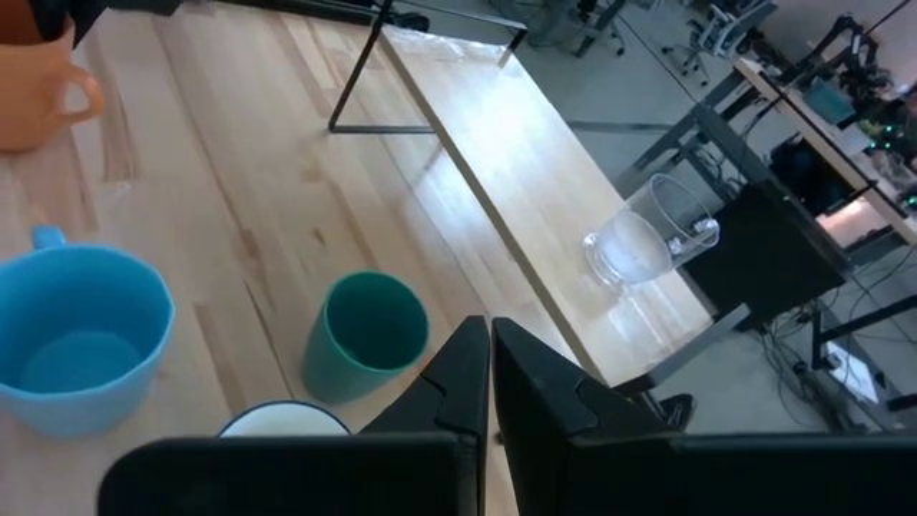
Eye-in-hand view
Measure longest side of the green cup located at (370, 328). Give it in cm. 10.5
Edge to edge, how wide is the green cup located at (370, 328) in cm? 7.4
What's the camera's distance to the orange mug located at (39, 70) in cm? 31.5
